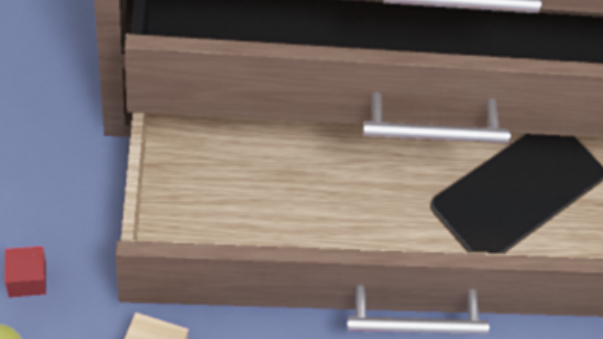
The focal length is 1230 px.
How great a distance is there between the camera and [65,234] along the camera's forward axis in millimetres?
1027

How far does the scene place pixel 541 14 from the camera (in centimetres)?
102.6

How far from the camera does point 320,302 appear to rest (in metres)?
0.983

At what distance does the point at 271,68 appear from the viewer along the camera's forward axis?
890 mm

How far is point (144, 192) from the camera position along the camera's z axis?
102.9cm

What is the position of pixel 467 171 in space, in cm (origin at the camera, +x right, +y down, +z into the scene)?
(14.5, 0.2, 106.8)

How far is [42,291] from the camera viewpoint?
39.14 inches

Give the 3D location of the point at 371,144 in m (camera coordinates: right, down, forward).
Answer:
(0.061, -0.021, 1.072)

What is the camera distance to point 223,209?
102.8cm

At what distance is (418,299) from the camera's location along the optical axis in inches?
38.54

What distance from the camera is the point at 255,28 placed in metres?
0.990
